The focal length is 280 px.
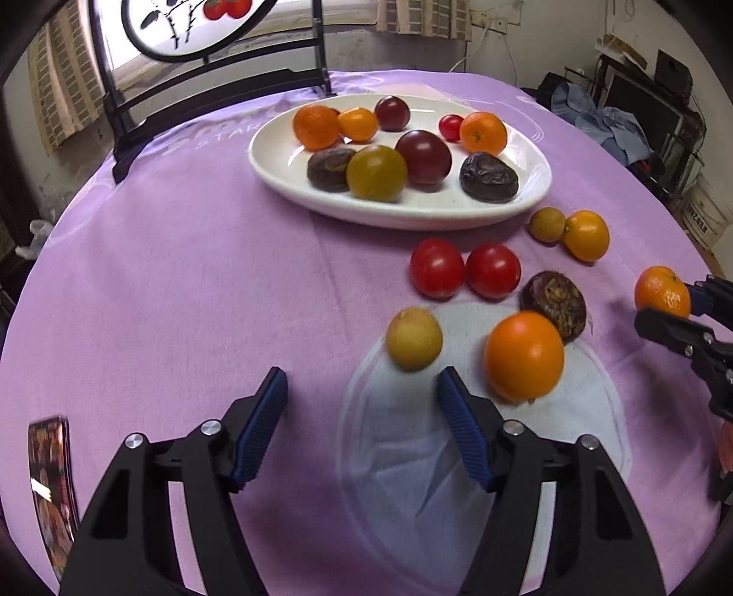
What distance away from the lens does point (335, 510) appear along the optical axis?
0.295 ft

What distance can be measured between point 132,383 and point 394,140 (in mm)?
291

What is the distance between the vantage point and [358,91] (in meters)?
0.353

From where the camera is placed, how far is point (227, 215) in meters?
0.188

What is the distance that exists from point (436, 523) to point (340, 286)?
12.4 centimetres

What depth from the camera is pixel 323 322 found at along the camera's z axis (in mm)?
138

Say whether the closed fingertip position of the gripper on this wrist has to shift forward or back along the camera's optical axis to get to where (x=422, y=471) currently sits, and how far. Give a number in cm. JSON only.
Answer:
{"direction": "back", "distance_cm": 3.2}

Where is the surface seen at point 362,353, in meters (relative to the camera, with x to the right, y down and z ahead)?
(0.000, 0.024, 0.129)

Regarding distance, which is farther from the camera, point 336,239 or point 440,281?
point 336,239

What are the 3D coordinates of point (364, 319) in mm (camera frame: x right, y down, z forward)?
(1, 9, 139)

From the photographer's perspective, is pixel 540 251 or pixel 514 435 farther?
pixel 540 251

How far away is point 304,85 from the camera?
1.076ft

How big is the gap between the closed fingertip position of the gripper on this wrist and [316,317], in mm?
36

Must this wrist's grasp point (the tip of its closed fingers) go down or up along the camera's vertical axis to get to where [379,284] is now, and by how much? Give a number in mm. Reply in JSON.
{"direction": "up", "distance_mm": 44}

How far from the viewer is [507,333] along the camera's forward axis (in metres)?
0.101

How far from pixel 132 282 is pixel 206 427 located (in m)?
0.156

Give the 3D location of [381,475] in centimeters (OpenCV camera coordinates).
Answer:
(0.8, 7.0, 9.9)

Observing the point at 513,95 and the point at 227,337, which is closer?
the point at 227,337

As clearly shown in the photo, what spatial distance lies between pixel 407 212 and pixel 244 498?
0.151 m

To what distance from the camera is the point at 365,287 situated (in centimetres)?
14.9

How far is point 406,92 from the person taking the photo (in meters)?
0.334

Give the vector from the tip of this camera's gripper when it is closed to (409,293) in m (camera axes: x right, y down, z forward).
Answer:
(0.025, -0.039, 0.015)

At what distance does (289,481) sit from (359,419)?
0.134 feet

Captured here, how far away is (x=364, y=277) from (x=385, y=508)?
0.374 ft

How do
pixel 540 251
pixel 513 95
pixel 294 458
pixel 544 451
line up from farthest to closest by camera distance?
pixel 513 95 → pixel 540 251 → pixel 294 458 → pixel 544 451

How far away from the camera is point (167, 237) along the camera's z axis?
17.9 centimetres

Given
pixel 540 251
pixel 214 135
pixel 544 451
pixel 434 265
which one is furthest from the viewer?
pixel 214 135
